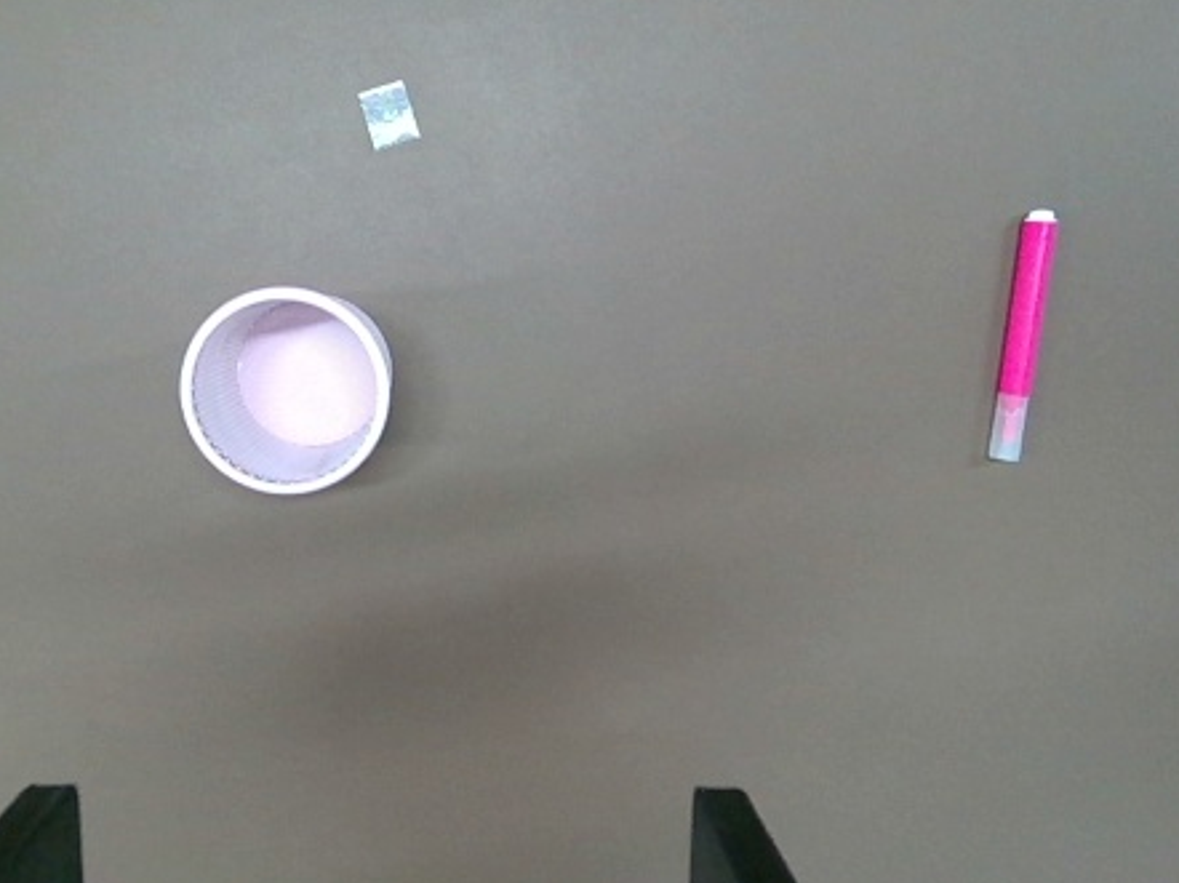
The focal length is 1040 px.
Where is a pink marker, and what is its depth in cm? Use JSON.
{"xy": [1030, 329], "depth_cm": 53.4}
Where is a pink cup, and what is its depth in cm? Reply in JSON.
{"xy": [286, 388], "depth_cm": 53.4}
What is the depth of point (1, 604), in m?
0.556
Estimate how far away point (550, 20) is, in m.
0.514
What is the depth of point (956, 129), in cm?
52.7
